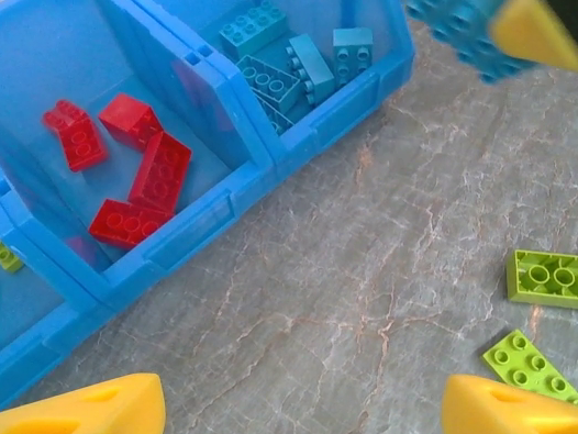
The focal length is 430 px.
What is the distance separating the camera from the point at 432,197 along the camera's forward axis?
0.349m

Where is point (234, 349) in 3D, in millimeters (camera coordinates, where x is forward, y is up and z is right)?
(309, -96, -39)

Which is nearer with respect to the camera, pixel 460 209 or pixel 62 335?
pixel 62 335

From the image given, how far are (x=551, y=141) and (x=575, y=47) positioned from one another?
244mm

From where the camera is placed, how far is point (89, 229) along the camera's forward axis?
13.28 inches

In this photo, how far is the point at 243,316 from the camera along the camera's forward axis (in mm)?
320

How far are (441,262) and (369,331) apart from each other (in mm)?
77

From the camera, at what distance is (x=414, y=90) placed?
0.404 meters

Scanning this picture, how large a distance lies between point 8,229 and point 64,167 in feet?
0.572

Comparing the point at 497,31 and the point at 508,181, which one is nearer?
the point at 497,31

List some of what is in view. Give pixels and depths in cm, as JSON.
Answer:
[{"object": "held brick", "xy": [466, 13], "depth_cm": 17.8}]

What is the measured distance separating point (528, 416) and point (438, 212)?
28.7 centimetres

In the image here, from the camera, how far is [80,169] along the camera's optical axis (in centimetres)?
37.9

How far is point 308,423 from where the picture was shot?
0.280m

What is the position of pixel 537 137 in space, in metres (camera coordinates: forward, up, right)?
(0.365, 0.067, 0.212)

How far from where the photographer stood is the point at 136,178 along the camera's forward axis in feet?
1.147

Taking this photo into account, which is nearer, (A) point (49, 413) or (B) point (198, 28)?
(A) point (49, 413)

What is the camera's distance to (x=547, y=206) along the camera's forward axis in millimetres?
334
